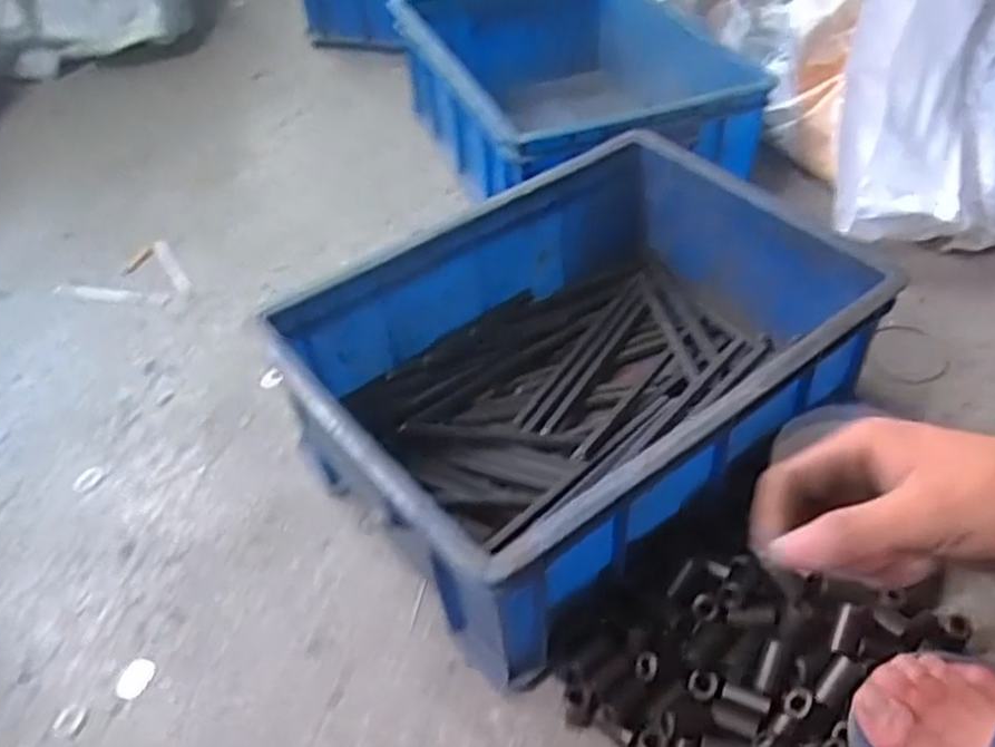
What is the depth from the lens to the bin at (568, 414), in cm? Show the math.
Edge pixels: (466, 654), (893, 267)
Actual size across the line of sight ≈ 44.7 cm
Size in the image = √((893 - 466)² + (654 - 267)²) = 576 px
Focal length ≈ 840 px
Depth = focal length · actual size / size in the image = 840 · 44.7 / 576 = 65.2 cm
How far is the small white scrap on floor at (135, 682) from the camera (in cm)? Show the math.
Edge pixels: (151, 660), (118, 697)
Actual size across the line of sight ≈ 3.2 cm
Size in the image = √((151 - 118)² + (697 - 660)²) = 50 px
Depth = focal length · actual size / size in the image = 840 · 3.2 / 50 = 53.8 cm
